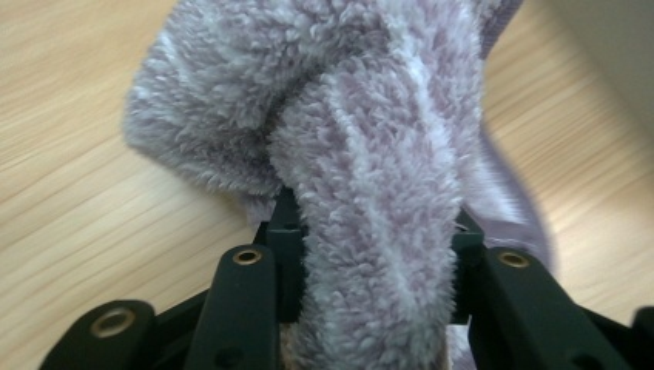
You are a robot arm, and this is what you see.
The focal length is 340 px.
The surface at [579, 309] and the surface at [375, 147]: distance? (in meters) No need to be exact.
Around 0.05 m.

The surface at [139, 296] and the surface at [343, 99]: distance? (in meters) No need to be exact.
Around 0.09 m.

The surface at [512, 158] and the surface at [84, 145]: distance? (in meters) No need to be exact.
Around 0.16 m.

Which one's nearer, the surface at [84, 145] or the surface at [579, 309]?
the surface at [579, 309]

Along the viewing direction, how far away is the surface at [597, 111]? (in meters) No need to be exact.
0.14 m from the camera.

